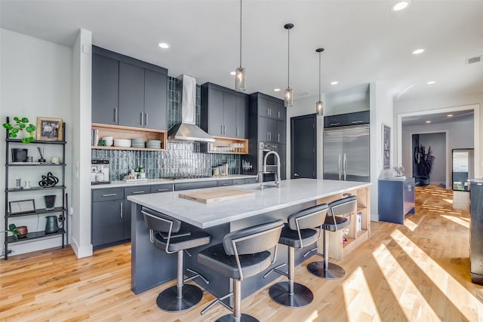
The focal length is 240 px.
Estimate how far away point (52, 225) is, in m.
3.111
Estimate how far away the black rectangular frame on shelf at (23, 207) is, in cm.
299.8
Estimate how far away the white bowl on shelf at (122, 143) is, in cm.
375.2
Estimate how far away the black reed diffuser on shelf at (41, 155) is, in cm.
312.9
